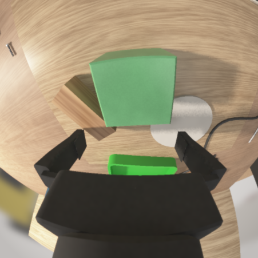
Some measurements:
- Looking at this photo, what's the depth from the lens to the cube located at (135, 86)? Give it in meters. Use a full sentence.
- The photo places the cube located at (135, 86) at a depth of 0.073 m.
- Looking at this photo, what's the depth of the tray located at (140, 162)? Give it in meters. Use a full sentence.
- The photo places the tray located at (140, 162) at a depth of 0.203 m.
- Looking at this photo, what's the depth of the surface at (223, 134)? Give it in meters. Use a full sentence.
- The photo places the surface at (223, 134) at a depth of 0.168 m.
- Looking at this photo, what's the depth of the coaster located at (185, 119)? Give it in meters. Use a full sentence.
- The photo places the coaster located at (185, 119) at a depth of 0.148 m.
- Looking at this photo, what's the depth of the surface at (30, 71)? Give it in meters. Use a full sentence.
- The photo places the surface at (30, 71) at a depth of 0.109 m.
